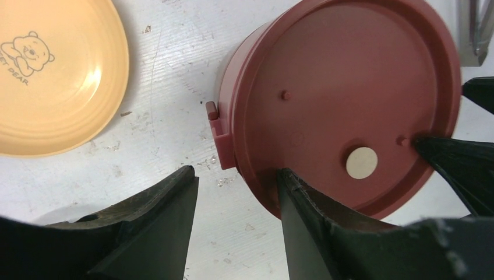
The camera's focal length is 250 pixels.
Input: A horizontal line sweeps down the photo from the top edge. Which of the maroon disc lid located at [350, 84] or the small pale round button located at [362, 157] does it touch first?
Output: The maroon disc lid.
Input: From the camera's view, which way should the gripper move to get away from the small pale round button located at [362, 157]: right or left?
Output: Left.
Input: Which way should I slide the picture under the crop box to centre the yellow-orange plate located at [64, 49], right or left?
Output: Right.
